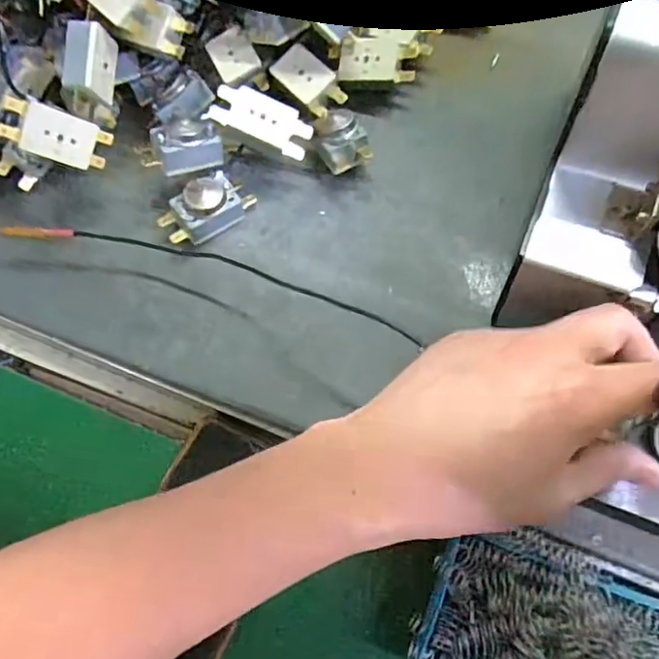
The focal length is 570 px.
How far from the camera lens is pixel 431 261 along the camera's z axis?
0.345 metres

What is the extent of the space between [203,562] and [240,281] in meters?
0.171

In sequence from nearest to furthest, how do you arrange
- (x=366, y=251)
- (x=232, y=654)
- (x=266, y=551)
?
1. (x=266, y=551)
2. (x=232, y=654)
3. (x=366, y=251)

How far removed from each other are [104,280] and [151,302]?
3.6 centimetres

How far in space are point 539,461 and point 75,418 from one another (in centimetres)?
28.5

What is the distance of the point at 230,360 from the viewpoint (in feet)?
1.085

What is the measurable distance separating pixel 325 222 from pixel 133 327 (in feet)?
0.442

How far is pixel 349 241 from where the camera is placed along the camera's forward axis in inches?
13.91

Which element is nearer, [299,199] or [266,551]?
[266,551]

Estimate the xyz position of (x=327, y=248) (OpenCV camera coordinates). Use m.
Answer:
(-0.001, -0.050, 0.353)

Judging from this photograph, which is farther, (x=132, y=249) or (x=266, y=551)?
(x=132, y=249)

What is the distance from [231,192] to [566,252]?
198mm

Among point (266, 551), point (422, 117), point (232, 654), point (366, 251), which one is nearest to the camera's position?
point (266, 551)

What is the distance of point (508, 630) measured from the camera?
0.268 meters

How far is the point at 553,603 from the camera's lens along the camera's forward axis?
267 mm

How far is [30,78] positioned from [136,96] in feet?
0.222

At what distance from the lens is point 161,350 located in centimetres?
34.1

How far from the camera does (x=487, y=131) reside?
0.371m

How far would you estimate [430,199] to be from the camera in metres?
0.360

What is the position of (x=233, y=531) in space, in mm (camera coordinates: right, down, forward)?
(-37, 78, 222)

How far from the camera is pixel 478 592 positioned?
27.7 cm

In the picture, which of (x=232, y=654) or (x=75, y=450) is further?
(x=75, y=450)

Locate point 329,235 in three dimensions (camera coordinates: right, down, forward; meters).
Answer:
(0.000, -0.058, 0.356)
